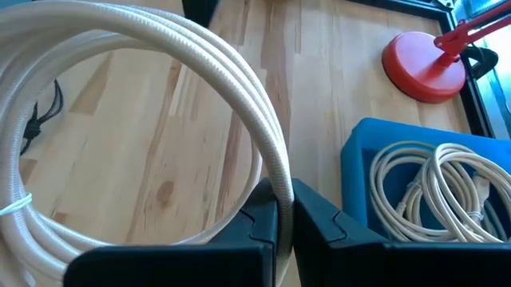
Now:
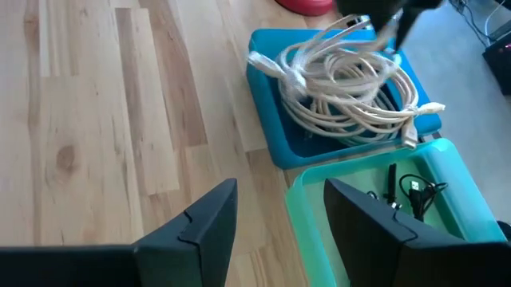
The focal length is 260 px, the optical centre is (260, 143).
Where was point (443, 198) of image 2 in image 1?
out of view
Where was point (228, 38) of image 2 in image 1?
[332, 109]
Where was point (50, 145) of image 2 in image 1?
[157, 177]
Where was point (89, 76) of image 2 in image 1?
[202, 123]
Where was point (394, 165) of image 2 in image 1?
out of view
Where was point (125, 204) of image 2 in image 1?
hidden
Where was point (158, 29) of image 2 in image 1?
[270, 90]
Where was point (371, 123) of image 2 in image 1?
hidden
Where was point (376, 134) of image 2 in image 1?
hidden
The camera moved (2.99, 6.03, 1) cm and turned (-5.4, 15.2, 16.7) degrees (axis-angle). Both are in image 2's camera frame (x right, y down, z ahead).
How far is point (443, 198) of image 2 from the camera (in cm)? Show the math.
In image 1: out of view, so can't triangulate
Estimated depth ≈ 38.4 cm
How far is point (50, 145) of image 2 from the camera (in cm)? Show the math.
In image 1: (157, 177)
Lens distortion: small
Corrected for the turn = (157, 177) rotated by (5.4, -15.2, -16.7) degrees = (82, 199)
Parallax in y = 199 - 145 = 54 px
Pixels from centre = 199 - 143 = 56 px
Depth = (focal length · move down - pixels from centre · move ahead) / parallax = (260 · 6.03 - 56 · 1) / 54 = (1567.8 - 56) / 54 = 1511.8 / 54 = 28.0 cm
